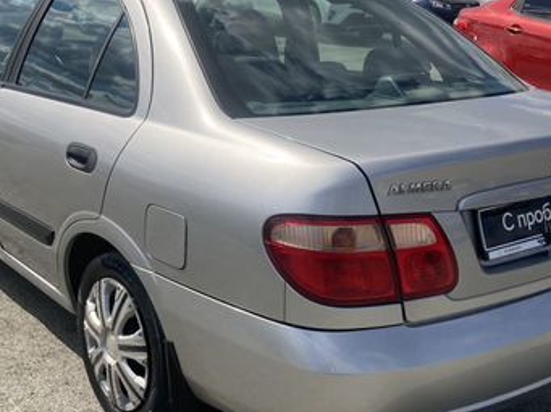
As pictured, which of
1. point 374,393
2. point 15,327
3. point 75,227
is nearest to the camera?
point 374,393

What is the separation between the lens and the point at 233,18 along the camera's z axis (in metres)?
3.11

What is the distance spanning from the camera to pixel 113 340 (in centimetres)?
301

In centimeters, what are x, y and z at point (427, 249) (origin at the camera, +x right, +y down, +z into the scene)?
(41, 12, 233)

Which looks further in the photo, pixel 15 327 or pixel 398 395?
pixel 15 327

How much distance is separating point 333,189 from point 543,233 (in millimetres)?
749

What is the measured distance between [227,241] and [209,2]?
1.13 m

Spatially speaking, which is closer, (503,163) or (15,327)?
(503,163)

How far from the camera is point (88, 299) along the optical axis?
3.14m

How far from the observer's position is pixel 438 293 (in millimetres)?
2361

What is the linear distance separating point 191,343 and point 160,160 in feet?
1.88

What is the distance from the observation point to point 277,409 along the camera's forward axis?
2394mm

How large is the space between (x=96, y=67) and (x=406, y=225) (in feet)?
4.82

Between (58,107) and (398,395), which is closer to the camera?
(398,395)

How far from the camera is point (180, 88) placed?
2.79 meters

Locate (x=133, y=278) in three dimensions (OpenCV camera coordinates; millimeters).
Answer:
(-468, 239, 2816)

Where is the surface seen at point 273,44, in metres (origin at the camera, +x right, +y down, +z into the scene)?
(-0.01, -0.57, 3.05)

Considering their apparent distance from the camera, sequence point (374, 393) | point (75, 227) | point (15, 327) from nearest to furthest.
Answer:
point (374, 393)
point (75, 227)
point (15, 327)

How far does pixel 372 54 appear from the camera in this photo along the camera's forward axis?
3.30 m

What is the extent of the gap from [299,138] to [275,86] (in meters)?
0.43

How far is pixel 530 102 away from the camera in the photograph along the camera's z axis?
10.2ft

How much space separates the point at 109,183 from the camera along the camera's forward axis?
286cm

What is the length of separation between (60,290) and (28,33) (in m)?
1.13
